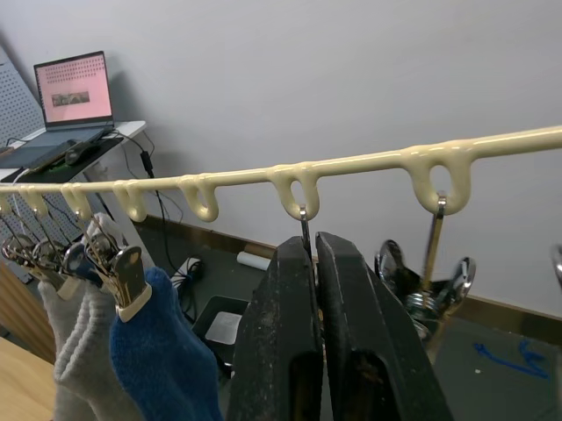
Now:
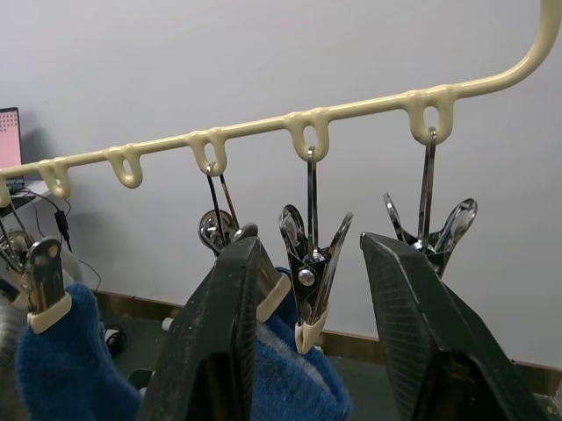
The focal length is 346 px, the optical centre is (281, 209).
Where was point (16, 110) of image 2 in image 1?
[102, 53]
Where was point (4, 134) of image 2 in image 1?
[95, 78]
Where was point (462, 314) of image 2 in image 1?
on the gripper
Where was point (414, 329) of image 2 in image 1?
on the gripper
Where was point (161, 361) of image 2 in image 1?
on the gripper
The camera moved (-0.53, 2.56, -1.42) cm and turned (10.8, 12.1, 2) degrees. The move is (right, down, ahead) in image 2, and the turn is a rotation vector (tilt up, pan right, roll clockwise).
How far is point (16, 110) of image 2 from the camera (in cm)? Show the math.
Match in image 1: (102, 53)
Lens distortion: small
Without the rotation = (102, 53) rotated by (-10.8, -12.1, -2) degrees = (8, 118)
Shift in x = 8 - 16 = -8 px, too small to triangulate
Estimated depth ~ 99.3 cm
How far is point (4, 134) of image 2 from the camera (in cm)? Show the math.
Match in image 1: (95, 78)
Lens distortion: small
Without the rotation = (95, 78) rotated by (-10.8, -12.1, -2) degrees = (-3, 143)
Shift in y = 143 - 134 = 9 px, too small to triangulate
Estimated depth ~ 101.2 cm
